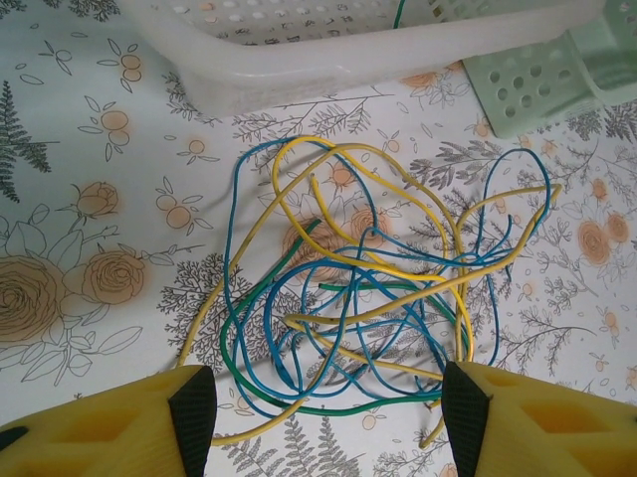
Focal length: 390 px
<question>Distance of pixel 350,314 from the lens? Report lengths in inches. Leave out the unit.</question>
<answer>9.0</answer>
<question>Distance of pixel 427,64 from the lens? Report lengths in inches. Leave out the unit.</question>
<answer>6.2</answer>
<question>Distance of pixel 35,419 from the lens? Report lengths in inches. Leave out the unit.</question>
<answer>2.6</answer>
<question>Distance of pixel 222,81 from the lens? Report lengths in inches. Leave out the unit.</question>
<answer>4.7</answer>
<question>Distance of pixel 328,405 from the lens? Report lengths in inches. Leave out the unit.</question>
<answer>8.4</answer>
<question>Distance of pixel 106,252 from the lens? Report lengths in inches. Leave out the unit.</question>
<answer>7.4</answer>
